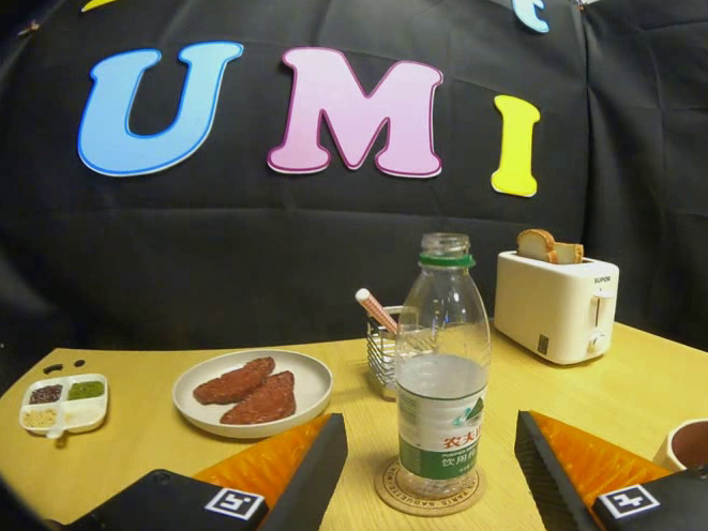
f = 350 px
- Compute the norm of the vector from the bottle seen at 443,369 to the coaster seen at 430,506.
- 13.8 cm
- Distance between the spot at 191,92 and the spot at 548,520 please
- 72.0 cm
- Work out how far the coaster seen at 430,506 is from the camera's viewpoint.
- 19.7 cm
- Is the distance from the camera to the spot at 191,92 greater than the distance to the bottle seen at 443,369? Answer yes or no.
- yes
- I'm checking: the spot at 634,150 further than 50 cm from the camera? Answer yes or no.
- yes
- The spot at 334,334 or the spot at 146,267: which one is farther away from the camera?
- the spot at 334,334
